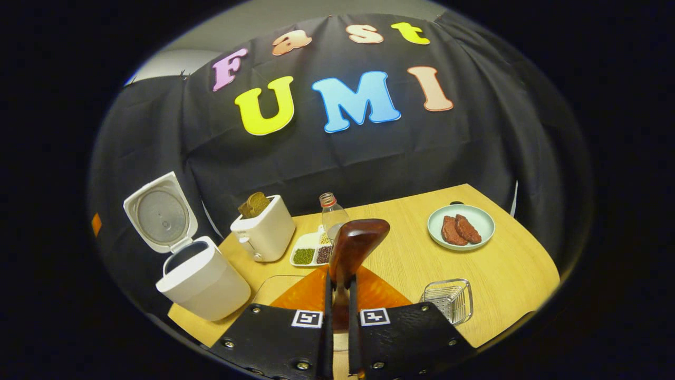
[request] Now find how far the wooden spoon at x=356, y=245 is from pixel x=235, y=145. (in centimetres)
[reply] 92cm
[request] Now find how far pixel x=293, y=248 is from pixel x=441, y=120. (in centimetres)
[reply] 84cm
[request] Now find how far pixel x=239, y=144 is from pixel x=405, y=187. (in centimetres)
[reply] 87cm
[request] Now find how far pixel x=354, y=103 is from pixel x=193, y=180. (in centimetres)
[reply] 109cm
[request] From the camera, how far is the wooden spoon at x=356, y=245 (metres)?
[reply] 0.09m
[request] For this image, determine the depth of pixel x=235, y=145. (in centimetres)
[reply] 75cm
